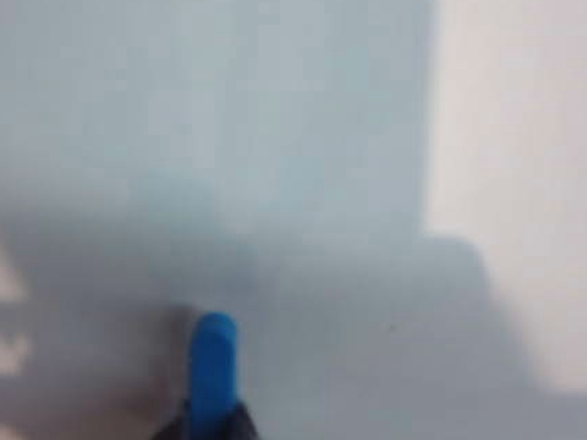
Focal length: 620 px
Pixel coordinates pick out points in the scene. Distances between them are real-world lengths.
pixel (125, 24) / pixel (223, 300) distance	4.8 centimetres
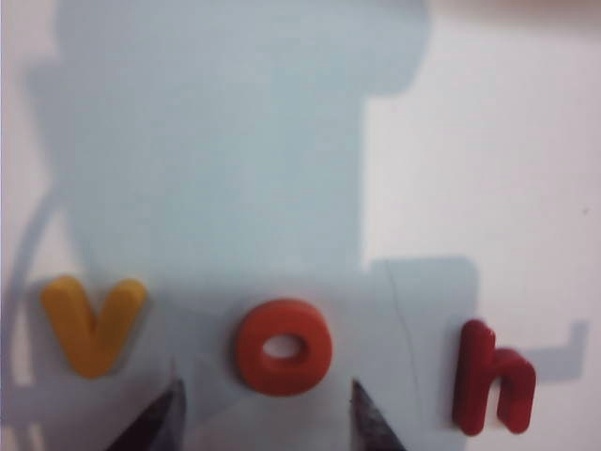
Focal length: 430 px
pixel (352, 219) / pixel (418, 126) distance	2.7 centimetres
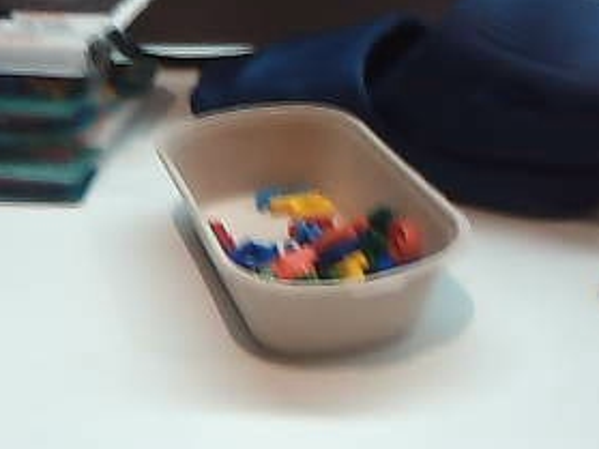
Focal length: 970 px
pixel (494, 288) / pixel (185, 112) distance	28.0 centimetres
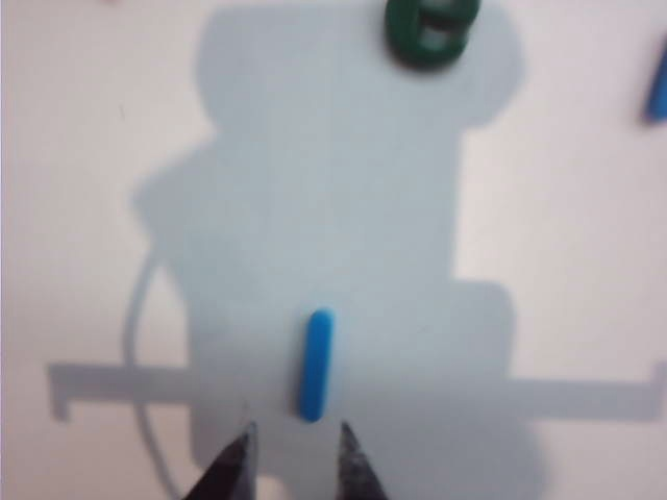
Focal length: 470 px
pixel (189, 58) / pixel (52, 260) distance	6.9 centimetres
